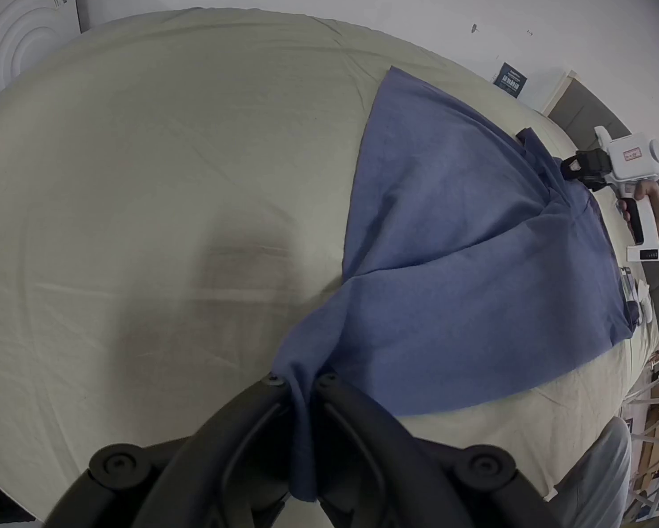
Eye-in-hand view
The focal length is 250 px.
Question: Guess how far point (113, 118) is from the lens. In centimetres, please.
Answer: About 14.6 cm from the camera.

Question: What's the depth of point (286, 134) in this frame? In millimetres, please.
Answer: I'd estimate 178 mm.

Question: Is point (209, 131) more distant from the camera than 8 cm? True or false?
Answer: true

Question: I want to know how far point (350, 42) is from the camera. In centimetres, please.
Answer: 37.9 cm.

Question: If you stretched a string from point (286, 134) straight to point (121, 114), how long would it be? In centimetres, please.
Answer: Best guess: 16.4 cm.

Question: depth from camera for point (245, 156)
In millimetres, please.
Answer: Roughly 158 mm from the viewpoint.

